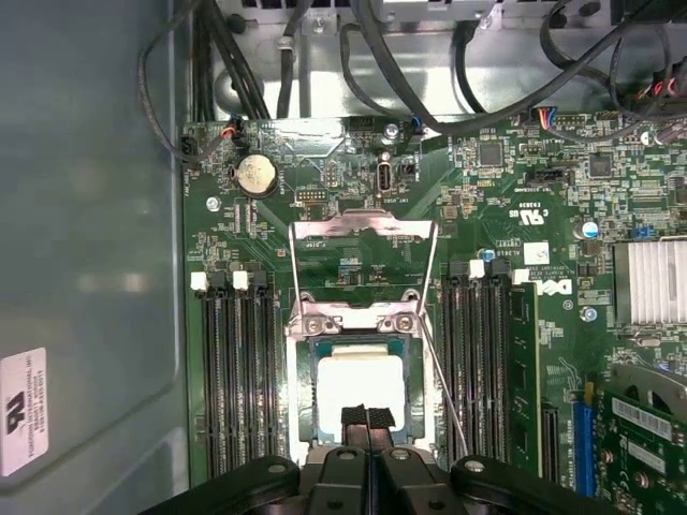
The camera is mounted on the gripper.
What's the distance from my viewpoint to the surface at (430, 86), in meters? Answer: 0.238 m.
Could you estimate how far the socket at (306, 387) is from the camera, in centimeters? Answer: 22.1 cm.
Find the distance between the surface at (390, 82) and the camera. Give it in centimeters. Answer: 17.5 cm.
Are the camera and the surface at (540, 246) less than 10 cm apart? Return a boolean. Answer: False
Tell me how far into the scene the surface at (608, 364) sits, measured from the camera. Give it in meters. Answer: 0.222 m.
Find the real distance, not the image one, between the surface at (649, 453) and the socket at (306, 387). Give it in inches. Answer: 6.0 in.
